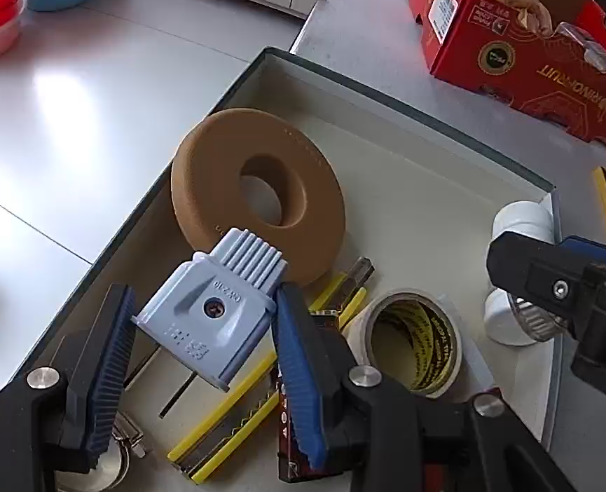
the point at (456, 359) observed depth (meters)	0.165
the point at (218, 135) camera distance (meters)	0.173
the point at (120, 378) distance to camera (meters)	0.089
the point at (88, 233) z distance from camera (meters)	0.747
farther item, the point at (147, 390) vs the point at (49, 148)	point at (49, 148)
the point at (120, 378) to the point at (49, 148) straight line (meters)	0.916
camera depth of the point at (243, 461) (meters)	0.152
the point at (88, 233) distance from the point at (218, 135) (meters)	0.683
